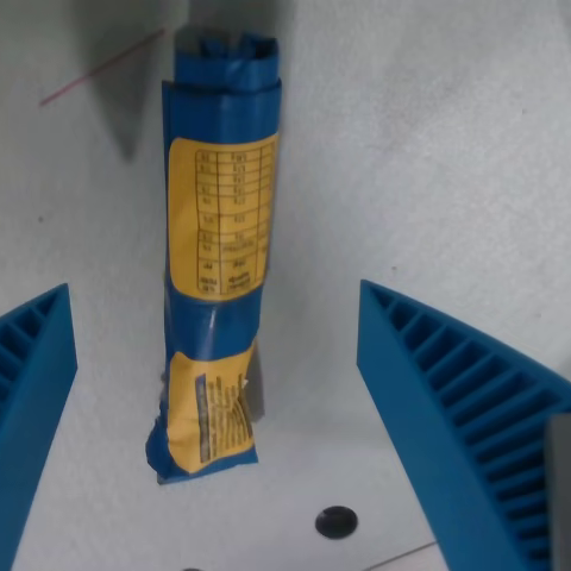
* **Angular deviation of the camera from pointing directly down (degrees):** 26
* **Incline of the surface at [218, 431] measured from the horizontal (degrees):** 17
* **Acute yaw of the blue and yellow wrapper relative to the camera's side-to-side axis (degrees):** 86
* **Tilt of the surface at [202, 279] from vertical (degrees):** 69
